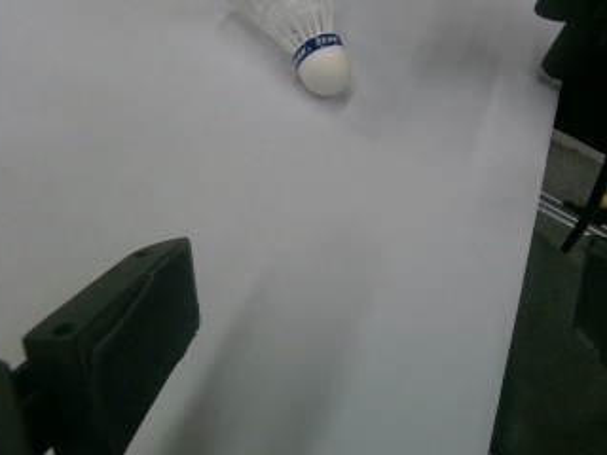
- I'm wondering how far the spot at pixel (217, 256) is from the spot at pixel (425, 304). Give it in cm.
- approximately 8.2 cm
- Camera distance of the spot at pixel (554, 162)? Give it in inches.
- approximately 50.2 in
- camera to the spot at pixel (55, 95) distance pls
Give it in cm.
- approximately 17.8 cm
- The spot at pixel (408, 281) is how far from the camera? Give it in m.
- approximately 0.163 m
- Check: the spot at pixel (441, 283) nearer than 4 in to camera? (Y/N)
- N
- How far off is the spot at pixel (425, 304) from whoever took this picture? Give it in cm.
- approximately 15.9 cm
